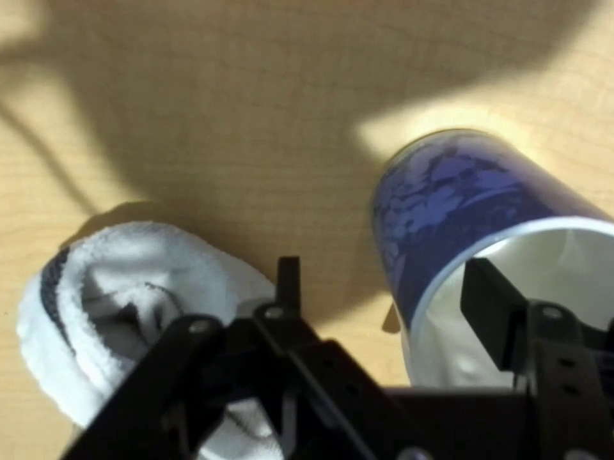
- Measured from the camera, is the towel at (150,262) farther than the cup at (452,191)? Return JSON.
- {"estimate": true}
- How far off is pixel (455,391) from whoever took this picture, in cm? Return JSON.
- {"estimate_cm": 9.8}
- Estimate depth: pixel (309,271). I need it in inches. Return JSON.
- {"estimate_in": 9.6}
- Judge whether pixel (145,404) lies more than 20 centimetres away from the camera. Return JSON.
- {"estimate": false}
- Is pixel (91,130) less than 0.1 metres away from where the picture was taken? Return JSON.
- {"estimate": false}
